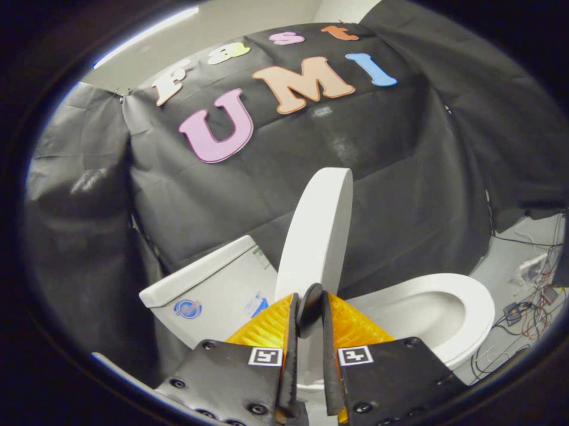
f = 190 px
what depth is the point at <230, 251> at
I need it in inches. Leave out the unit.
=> 14.7
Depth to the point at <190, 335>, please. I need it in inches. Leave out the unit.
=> 7.9
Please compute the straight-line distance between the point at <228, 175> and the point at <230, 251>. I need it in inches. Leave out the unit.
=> 15.4
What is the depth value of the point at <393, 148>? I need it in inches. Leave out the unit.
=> 23.0
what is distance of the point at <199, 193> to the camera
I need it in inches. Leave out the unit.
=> 26.8
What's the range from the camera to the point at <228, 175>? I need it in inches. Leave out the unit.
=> 26.2
